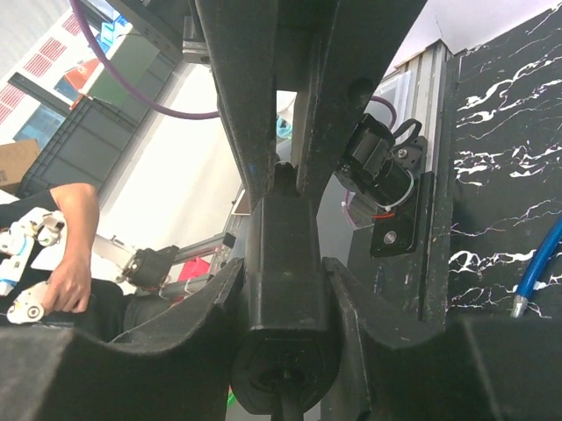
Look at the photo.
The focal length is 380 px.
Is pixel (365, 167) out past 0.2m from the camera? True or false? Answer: true
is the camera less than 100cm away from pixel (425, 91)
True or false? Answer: true
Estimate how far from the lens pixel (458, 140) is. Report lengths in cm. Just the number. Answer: 52.2
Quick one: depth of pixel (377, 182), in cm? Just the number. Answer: 50.9
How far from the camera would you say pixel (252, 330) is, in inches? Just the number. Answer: 3.7
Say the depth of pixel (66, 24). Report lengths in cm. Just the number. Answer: 260.6
